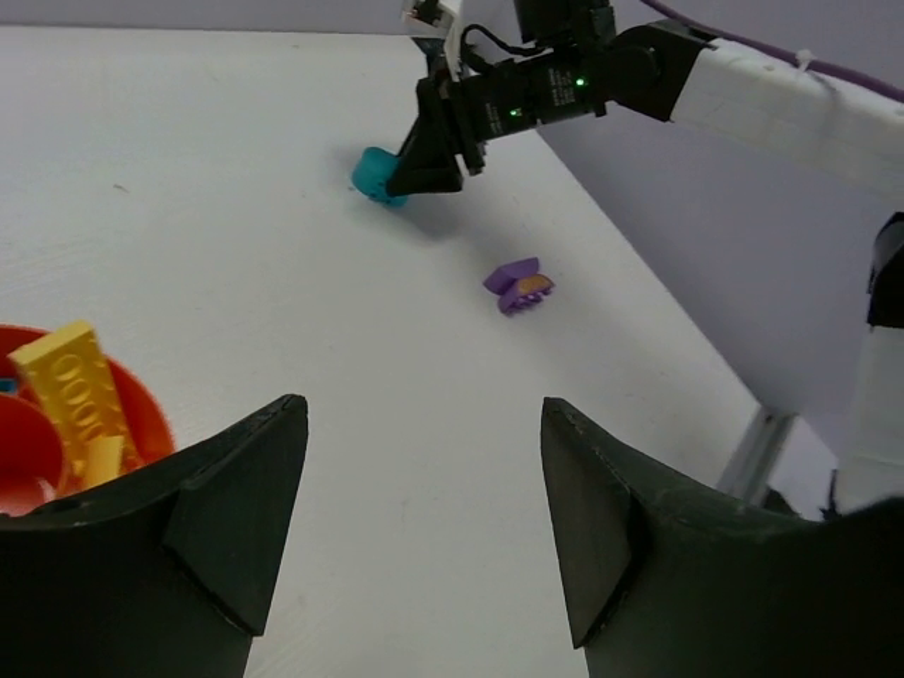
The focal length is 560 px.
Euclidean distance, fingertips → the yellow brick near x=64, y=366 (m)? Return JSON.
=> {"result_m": 0.189}
